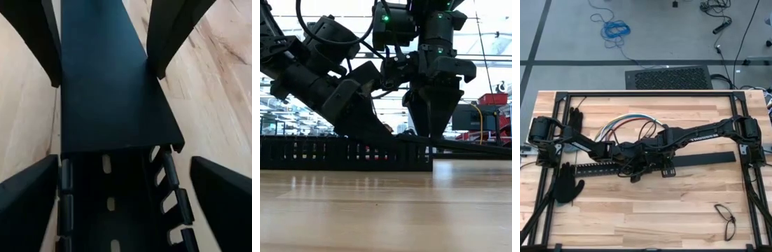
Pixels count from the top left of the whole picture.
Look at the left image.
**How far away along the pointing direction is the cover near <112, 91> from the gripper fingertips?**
Something like 12 millimeters.

